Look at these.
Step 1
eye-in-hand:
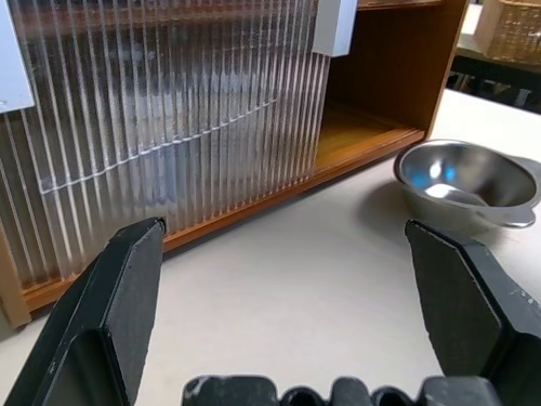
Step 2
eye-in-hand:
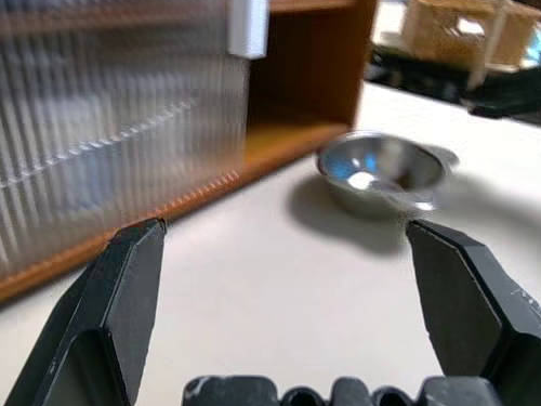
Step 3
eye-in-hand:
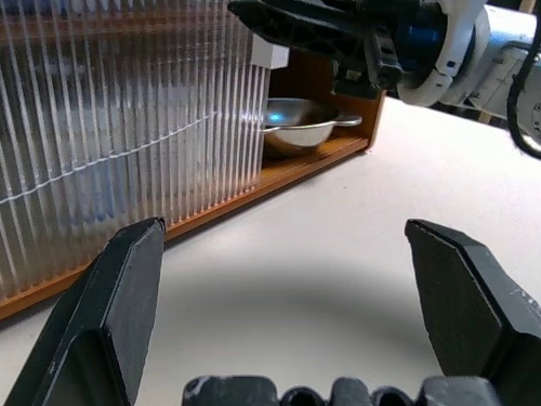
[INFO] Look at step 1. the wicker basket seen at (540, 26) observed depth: 39.1 inches
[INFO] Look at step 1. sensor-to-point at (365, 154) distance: 17.2 inches
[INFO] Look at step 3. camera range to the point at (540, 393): 2.6 inches
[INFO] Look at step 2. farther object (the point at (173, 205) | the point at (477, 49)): The point at (477, 49)
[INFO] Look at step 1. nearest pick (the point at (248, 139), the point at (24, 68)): The point at (24, 68)
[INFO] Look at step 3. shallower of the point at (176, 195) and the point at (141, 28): The point at (141, 28)
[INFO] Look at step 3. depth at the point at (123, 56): 9.7 inches
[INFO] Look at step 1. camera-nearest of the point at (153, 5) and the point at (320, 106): The point at (153, 5)
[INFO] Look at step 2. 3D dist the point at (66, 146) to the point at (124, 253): 8.0 inches
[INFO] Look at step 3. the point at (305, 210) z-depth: 15.5 inches
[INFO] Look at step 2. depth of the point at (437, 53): 43.1 inches
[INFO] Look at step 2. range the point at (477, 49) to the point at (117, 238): 47.0 inches
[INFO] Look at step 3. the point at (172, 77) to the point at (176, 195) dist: 3.4 inches
